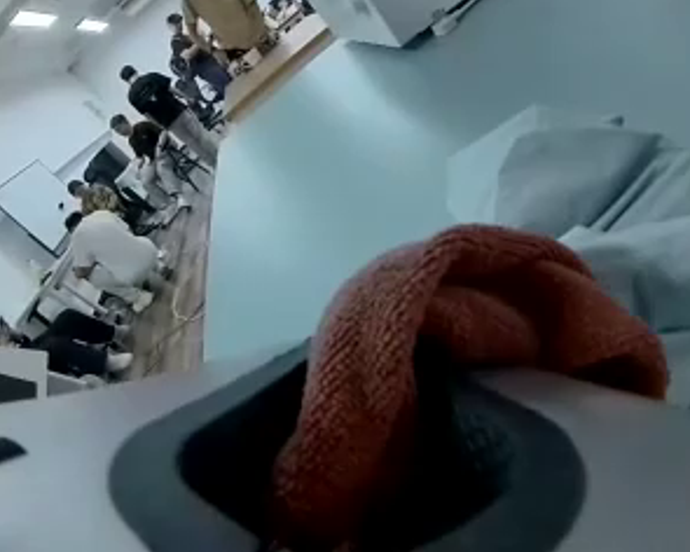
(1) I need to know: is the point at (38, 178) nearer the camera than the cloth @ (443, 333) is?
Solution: Nope
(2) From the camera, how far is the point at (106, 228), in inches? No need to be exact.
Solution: 104 in or so.
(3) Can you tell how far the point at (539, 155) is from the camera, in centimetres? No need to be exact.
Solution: 11 cm, roughly.
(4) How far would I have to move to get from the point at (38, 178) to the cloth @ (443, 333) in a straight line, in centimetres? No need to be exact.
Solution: Somewhere around 487 cm.
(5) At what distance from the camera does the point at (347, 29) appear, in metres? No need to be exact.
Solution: Somewhere near 0.62 m.
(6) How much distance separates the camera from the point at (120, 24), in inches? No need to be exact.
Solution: I'd estimate 167 in.
